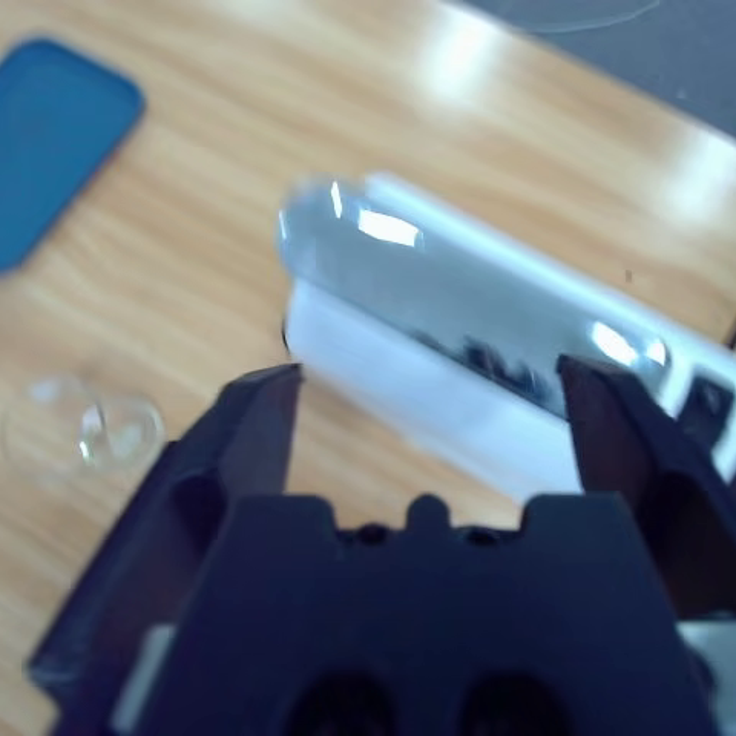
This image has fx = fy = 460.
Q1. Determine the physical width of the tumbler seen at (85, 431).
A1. Something like 83 mm.

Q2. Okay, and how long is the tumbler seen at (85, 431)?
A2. Estimated 139 mm.

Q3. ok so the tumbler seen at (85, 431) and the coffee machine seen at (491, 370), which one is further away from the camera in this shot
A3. The tumbler is more distant.

